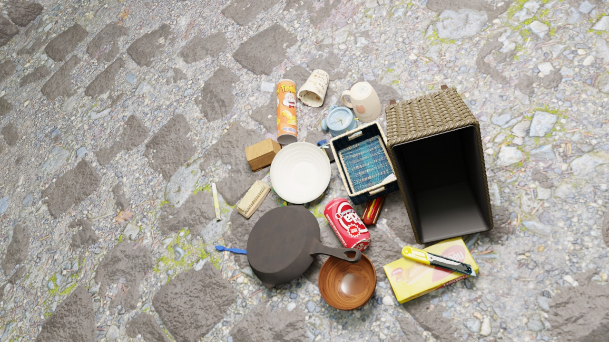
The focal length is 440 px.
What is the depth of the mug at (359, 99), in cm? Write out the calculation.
Edge pixels: (352, 85), (374, 120)
Physical size across the line of sight ~ 12.0 cm
Size in the image = sqrt((374 - 352)**2 + (120 - 85)**2) = 41 px
Distance from the camera = focal length * physical size / size in the image = 440 * 12.0 / 41 = 128.8 cm
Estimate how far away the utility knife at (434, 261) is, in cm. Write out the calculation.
Edge pixels: (401, 251), (476, 273)
Physical size across the line of sight ~ 18.0 cm
Size in the image = sqrt((476 - 401)**2 + (273 - 251)**2) = 78 px
Distance from the camera = focal length * physical size / size in the image = 440 * 18.0 / 78 = 101.5 cm
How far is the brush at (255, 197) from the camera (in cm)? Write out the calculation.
Edge pixels: (265, 183), (241, 214)
Physical size across the line of sight ~ 12.0 cm
Size in the image = sqrt((265 - 241)**2 + (214 - 183)**2) = 39 px
Distance from the camera = focal length * physical size / size in the image = 440 * 12.0 / 39 = 135.4 cm
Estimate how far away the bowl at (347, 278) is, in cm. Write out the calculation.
Edge pixels: (318, 281), (376, 281)
Physical size across the line of sight ~ 14.4 cm
Size in the image = 376 - 318 = 58 px
Distance from the camera = focal length * physical size / size in the image = 440 * 14.4 / 58 = 109.2 cm
